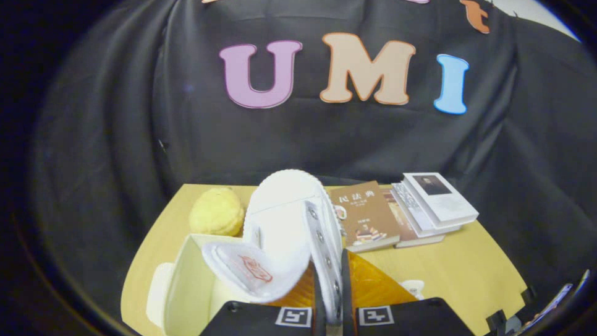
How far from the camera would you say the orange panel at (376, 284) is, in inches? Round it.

3 in, roughly.

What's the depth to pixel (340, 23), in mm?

528 mm.

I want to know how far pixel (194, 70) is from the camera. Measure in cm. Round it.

Roughly 63 cm from the viewpoint.

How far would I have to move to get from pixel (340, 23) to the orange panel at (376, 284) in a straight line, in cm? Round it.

approx 80 cm

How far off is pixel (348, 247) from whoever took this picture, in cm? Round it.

It's 44 cm away.

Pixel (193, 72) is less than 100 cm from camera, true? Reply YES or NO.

YES

